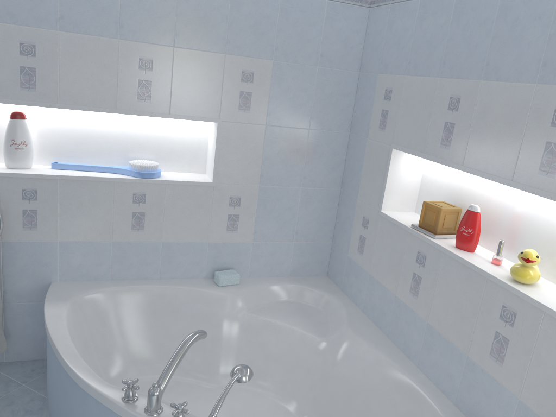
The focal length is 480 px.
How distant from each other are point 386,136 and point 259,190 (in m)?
0.75

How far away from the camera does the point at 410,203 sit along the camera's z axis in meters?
2.44

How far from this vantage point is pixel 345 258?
108 inches

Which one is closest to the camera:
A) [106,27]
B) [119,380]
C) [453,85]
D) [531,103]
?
[531,103]

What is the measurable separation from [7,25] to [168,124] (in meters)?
0.85

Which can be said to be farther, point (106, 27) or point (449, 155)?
point (106, 27)

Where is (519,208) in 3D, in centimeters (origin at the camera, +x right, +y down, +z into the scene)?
(92, 0, 184)

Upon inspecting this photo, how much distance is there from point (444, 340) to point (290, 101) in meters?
1.41

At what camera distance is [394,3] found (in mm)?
2350

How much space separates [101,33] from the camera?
221 cm

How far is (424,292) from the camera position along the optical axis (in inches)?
81.3

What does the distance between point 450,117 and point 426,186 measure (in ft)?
1.68

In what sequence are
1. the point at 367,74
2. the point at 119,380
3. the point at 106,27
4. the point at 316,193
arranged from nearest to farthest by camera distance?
1. the point at 106,27
2. the point at 119,380
3. the point at 367,74
4. the point at 316,193

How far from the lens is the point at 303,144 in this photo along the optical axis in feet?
8.78

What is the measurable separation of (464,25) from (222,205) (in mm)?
1453

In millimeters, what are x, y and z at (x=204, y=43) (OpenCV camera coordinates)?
(-358, -808, 2360)

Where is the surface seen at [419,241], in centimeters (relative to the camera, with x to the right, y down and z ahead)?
(62, 14, 211)

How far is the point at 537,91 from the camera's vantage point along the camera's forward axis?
155 cm

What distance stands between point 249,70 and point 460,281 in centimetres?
144

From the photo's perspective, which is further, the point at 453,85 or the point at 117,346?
the point at 117,346

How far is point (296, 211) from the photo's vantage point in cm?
278

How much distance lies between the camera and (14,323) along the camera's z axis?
246cm

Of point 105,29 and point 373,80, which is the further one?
point 373,80
